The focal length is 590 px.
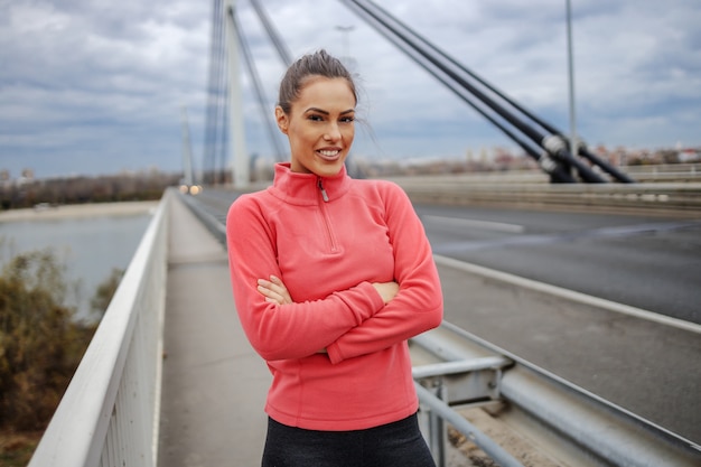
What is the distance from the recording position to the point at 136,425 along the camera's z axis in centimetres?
211

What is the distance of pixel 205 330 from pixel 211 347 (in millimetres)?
541

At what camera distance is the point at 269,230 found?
1.47 metres

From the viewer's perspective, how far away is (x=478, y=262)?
296 inches

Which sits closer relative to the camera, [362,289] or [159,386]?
[362,289]

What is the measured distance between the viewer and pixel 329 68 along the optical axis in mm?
1473

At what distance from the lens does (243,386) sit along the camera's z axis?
3.60 m

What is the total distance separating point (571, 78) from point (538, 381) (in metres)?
17.0

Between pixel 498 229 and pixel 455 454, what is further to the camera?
pixel 498 229

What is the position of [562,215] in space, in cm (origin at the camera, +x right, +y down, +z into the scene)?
(475, -40, 1318)

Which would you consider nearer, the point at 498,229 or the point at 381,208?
the point at 381,208

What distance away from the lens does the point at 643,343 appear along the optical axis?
12.3ft

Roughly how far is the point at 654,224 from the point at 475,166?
26108 millimetres

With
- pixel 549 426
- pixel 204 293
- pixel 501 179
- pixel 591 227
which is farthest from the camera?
pixel 501 179

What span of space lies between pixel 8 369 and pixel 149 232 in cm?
702

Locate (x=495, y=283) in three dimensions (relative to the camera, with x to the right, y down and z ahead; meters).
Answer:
(1.49, 0.52, 6.07)

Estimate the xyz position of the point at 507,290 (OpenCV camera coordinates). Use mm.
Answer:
(1527, 554, 5719)

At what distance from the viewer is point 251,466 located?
2711 millimetres

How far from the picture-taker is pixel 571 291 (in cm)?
545

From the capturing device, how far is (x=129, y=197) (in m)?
64.4

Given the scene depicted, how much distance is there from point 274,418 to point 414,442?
341 millimetres

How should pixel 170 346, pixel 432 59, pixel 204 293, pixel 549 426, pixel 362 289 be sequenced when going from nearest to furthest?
pixel 362 289, pixel 549 426, pixel 170 346, pixel 204 293, pixel 432 59

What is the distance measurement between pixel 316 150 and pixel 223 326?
12.8ft
